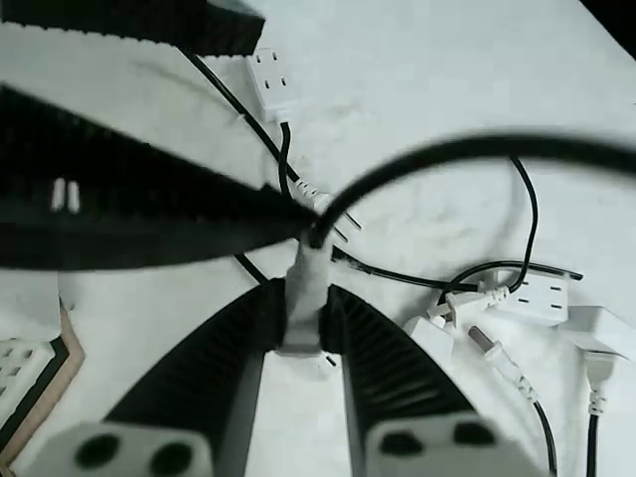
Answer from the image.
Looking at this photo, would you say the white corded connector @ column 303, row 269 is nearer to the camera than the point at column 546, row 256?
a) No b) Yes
b

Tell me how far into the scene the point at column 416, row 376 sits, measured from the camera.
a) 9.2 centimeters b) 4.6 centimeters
a

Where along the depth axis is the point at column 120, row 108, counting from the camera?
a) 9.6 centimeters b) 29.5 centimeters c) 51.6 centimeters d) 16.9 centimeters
b

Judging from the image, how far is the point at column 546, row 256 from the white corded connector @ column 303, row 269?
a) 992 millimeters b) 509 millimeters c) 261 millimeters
c

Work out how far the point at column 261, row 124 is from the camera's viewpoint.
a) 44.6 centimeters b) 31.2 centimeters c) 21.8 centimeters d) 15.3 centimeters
b

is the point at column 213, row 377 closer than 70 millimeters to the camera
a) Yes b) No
b

